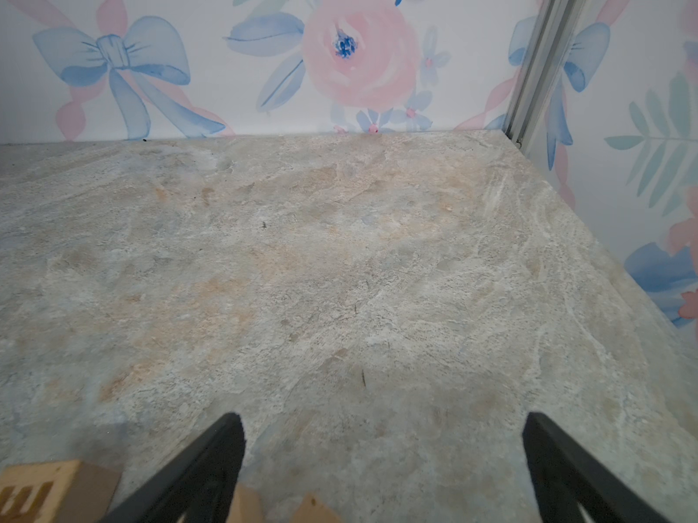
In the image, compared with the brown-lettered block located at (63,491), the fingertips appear higher.
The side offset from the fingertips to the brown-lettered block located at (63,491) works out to 0.133 meters left.
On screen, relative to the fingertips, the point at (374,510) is lower.
